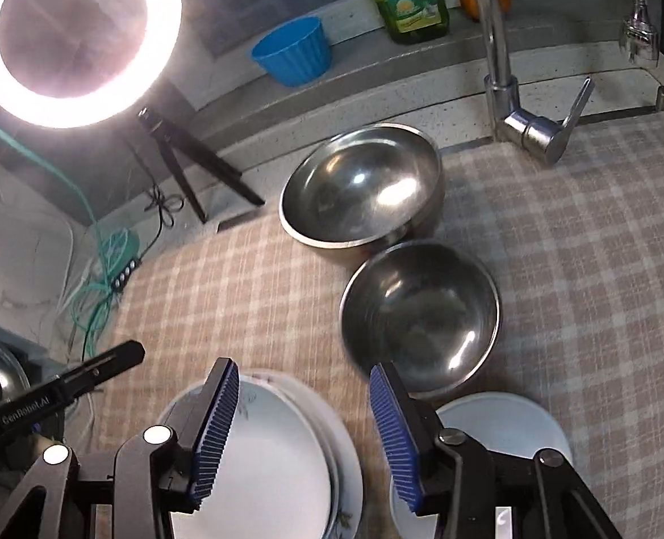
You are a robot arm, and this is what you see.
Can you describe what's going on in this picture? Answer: A black gripper with two blue ridged finger pads reaches over a checked cloth holding white plates and two shiny metal bowls. Behind them are a chrome tap, a blue container and a green bottle on a ledge. A bright ring light glows at the upper left, with a small black tripod and tangled cables nearby.
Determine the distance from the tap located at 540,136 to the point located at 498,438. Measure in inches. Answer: 10.1 in
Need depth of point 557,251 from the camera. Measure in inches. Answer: 10.0 in
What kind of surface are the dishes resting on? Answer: They are resting on a beige and brownish checked cloth.
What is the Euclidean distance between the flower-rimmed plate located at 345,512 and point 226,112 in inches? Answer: 21.6 in
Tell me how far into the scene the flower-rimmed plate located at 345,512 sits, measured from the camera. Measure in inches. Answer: 8.1 in
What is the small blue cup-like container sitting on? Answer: The grey ledge at the back
